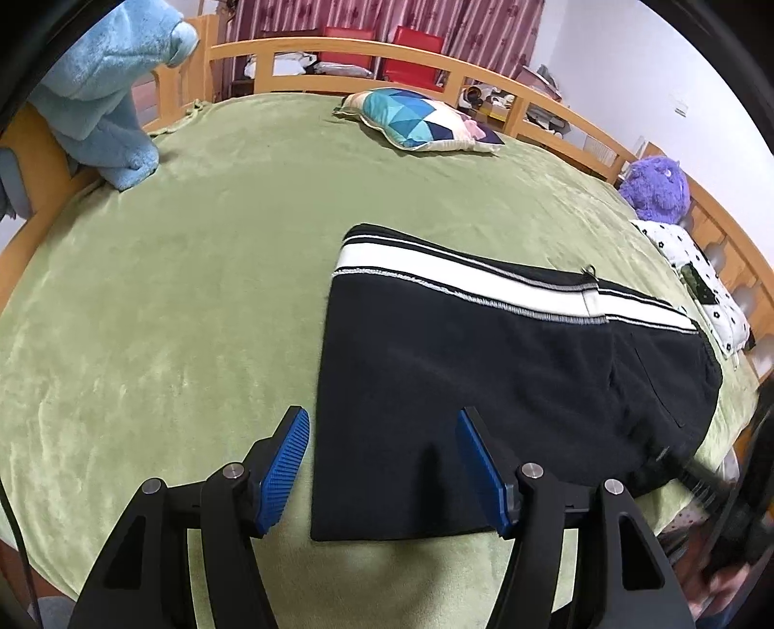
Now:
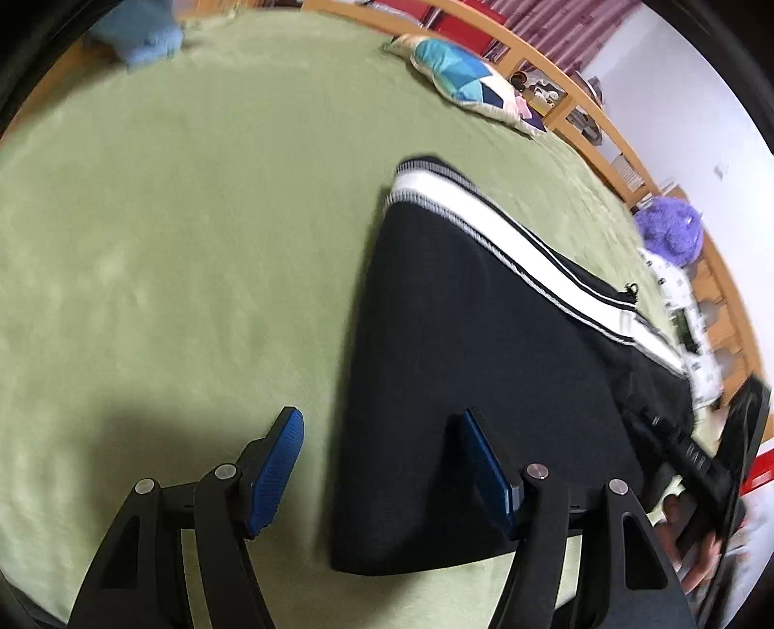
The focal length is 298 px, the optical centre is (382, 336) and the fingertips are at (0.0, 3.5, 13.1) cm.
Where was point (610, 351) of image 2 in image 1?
[583, 335]
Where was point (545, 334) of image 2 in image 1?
[505, 338]
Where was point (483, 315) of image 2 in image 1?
[432, 338]
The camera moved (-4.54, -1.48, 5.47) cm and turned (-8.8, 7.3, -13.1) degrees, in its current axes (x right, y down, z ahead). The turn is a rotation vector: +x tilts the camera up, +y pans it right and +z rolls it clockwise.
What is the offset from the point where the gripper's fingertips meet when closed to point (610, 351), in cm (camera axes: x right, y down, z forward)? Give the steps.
In image 1: (583, 335)
Lens distortion: too large to triangulate
Depth by eye ≈ 21.1 cm
Right of the camera ≈ 20.6 cm
Down from the camera ≈ 1.4 cm
Offset = (right, down, depth) - fingertips = (20.6, 1.4, 21.1) - (0.0, 3.5, 13.1) = (20.6, -2.1, 8.0) cm
Between the fingers? no
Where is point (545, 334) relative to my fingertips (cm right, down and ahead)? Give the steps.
In image 1: (505, 338)
Lens distortion: too large to triangulate
Depth by eye ≈ 18.0 cm
Right of the camera ≈ 11.0 cm
Down from the camera ≈ -0.2 cm
Offset = (right, down, depth) - fingertips = (11.0, -0.2, 18.0) - (0.0, 3.5, 13.1) = (11.0, -3.7, 4.9) cm
Between the fingers? no
